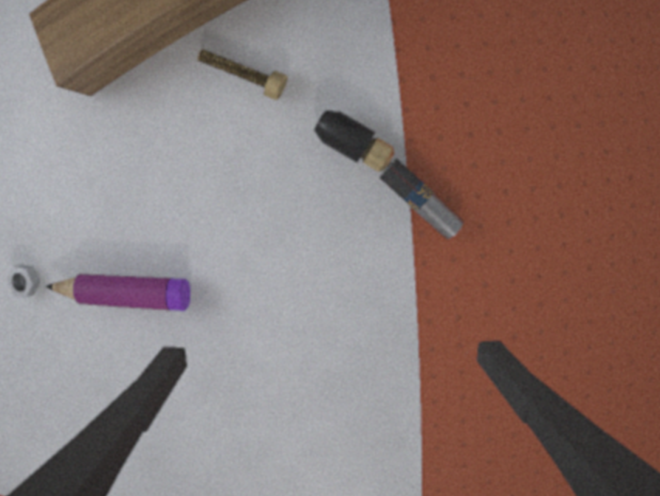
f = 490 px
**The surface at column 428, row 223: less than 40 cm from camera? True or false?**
true

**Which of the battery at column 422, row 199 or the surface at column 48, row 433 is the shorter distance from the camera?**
the battery at column 422, row 199

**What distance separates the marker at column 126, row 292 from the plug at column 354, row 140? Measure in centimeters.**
15.1 cm

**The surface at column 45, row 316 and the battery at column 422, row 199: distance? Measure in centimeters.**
24.7 cm

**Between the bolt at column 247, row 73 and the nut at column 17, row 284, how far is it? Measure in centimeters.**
20.1 cm

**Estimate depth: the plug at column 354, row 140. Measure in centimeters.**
24.3 cm

